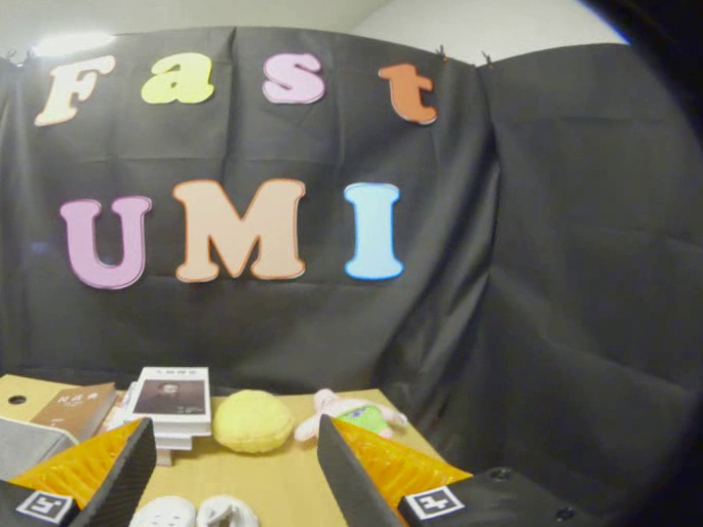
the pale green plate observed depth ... Not in view
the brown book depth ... 45.0 centimeters
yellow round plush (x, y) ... column 251, row 420
